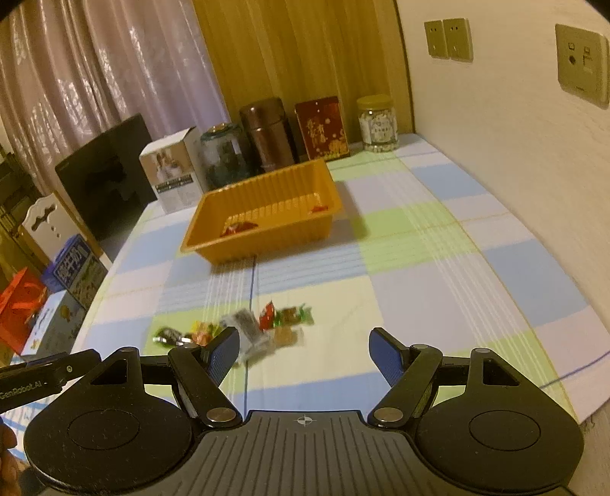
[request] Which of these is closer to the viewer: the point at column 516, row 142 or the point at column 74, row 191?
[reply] The point at column 516, row 142
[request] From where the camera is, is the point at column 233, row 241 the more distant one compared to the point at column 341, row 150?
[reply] No
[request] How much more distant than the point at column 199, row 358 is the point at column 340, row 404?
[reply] 175 mm
